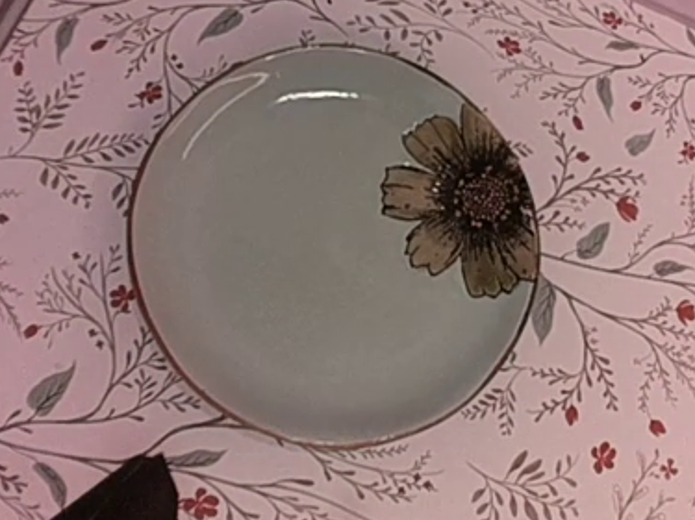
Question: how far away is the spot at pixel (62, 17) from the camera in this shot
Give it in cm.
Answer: Approximately 33.5 centimeters.

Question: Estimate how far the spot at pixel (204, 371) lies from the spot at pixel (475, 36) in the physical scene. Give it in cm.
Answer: Approximately 25.8 centimeters.

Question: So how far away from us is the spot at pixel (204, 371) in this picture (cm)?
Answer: Approximately 26.6 centimeters.

